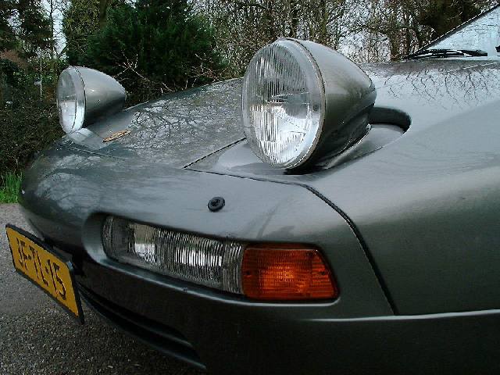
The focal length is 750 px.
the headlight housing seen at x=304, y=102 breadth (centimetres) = 20.6
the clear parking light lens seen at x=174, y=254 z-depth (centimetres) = 123.4
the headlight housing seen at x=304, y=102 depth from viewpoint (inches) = 47.7
